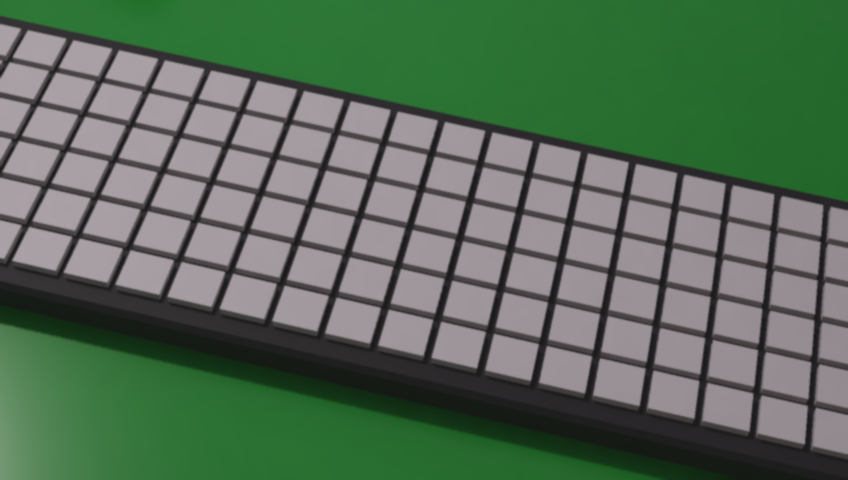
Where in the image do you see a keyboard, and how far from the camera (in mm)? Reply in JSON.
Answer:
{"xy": [425, 256], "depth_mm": 570}

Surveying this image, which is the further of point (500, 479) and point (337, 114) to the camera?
point (337, 114)

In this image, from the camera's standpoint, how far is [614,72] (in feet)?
2.182

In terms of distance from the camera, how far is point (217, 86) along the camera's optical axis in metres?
0.616

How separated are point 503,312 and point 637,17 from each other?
0.191m

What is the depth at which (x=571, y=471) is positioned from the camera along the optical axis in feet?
1.768

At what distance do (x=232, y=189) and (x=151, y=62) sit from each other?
0.074 meters

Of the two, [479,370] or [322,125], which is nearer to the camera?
[479,370]

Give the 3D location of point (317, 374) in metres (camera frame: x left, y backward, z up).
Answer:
(0.037, -0.548, -0.047)

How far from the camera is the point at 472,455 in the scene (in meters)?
0.540

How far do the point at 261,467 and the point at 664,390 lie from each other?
14.1cm

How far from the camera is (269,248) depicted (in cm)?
56.7

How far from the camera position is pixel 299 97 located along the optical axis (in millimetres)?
620

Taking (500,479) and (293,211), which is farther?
(293,211)

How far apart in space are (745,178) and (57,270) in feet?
0.895

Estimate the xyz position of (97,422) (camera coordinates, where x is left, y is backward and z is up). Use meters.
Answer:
(0.111, -0.536, -0.062)

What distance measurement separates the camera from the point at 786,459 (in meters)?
0.531

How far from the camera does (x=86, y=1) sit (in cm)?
66.6
